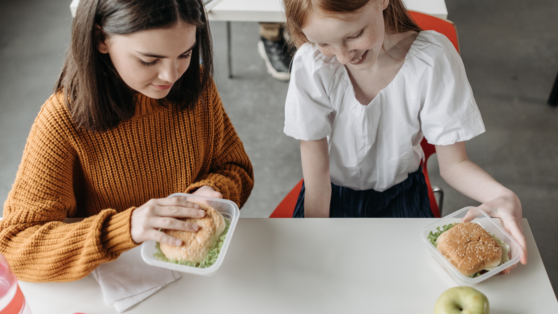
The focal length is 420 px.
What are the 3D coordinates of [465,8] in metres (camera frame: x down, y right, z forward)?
(-1.27, 1.60, 3.56)

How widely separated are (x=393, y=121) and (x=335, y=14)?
0.42m

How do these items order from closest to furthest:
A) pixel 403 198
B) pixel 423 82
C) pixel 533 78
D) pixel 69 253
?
pixel 69 253 → pixel 423 82 → pixel 403 198 → pixel 533 78

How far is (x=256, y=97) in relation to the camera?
9.29 feet

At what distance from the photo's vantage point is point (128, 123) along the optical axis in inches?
42.2

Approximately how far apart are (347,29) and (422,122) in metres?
0.41

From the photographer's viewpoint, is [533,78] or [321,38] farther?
[533,78]

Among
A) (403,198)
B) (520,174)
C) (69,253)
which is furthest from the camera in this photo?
(520,174)

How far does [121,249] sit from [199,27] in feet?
1.72

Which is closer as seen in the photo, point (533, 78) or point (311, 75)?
point (311, 75)

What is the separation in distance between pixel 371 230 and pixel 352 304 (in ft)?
0.69

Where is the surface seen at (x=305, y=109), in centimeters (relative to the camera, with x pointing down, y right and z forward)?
(-13, 8, 118)

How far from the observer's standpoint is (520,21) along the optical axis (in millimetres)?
3404

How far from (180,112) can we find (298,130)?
34 cm

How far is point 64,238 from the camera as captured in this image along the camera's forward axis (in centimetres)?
91

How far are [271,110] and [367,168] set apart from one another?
1.51 metres

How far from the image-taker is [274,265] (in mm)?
981

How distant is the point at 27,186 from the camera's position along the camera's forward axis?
954 millimetres

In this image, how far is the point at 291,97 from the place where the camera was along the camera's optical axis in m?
1.20

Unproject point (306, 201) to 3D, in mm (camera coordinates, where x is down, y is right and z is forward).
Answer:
(136, 85, 1289)

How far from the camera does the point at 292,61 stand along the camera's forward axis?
1.19 meters

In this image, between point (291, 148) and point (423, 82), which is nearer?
point (423, 82)

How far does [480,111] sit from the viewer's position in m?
2.68
